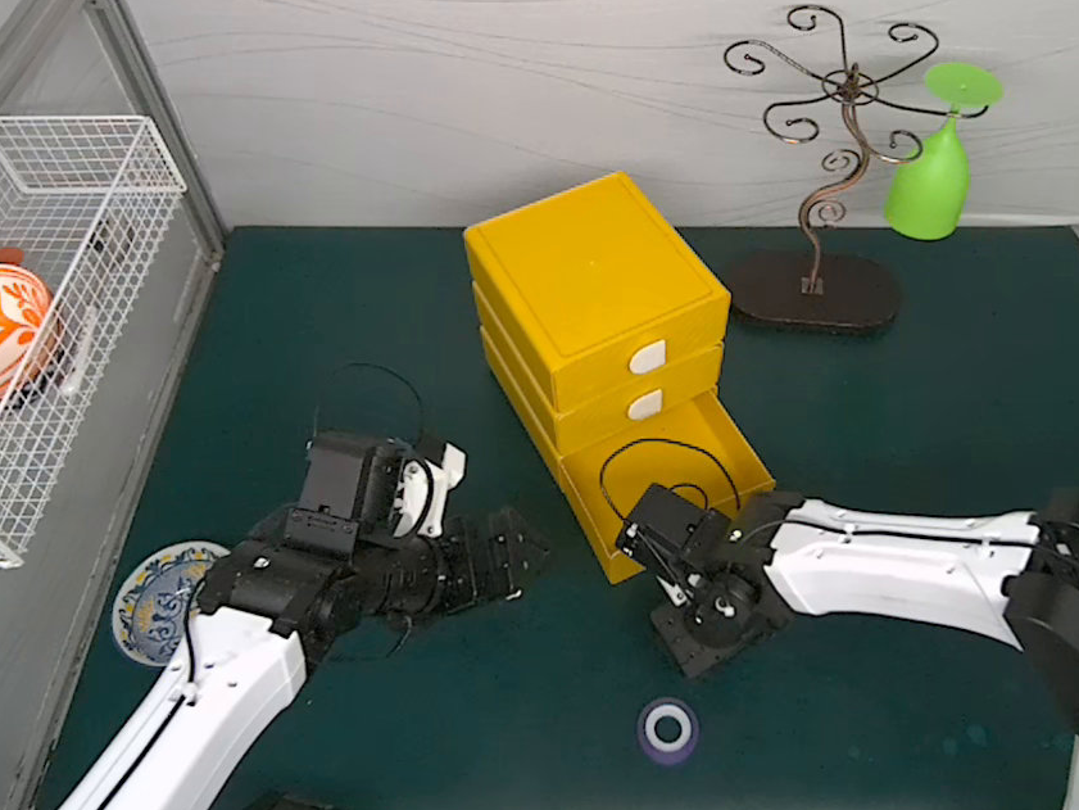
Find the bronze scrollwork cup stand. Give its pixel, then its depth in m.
(805, 290), 1.158 m
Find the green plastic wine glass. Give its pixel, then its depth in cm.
(925, 195), 97.6 cm
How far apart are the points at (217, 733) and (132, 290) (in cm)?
39.1
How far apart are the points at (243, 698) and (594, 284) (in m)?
0.488
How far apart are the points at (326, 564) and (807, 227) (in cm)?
68.2
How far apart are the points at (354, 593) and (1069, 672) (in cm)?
41.8
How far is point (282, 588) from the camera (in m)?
0.564
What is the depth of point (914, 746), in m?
0.834
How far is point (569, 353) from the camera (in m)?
0.834
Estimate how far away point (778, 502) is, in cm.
66.8
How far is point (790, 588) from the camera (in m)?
0.624
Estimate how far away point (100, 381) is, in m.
0.697
